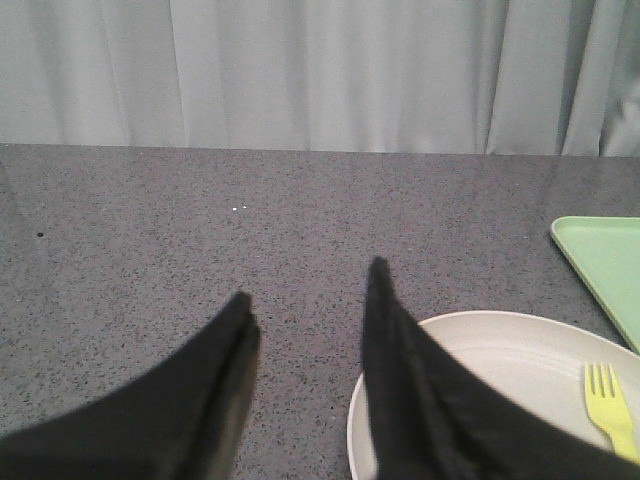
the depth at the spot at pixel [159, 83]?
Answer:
69.1 cm
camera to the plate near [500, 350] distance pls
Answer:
37.1 cm
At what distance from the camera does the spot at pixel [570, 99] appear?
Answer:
68.6 cm
